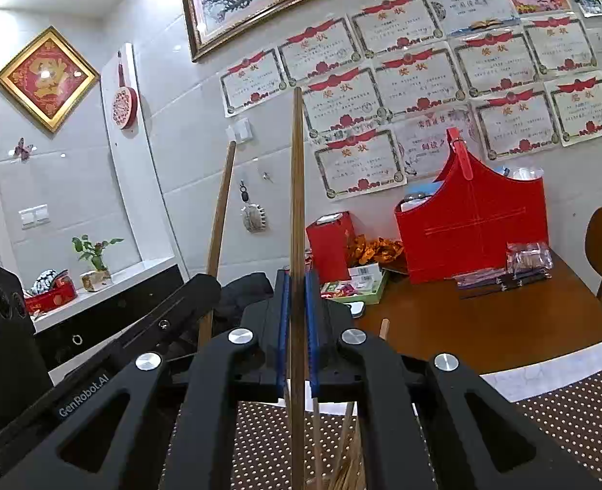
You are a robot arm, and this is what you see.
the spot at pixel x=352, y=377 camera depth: 75 millimetres
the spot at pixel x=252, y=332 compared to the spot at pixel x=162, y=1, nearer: the spot at pixel x=252, y=332
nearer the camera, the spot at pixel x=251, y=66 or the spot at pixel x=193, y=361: the spot at pixel x=193, y=361
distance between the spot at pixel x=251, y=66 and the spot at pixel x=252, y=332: 1115 millimetres
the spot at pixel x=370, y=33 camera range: 752 millimetres
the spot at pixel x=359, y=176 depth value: 937 millimetres
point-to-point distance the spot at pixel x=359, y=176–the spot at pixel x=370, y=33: 476 millimetres
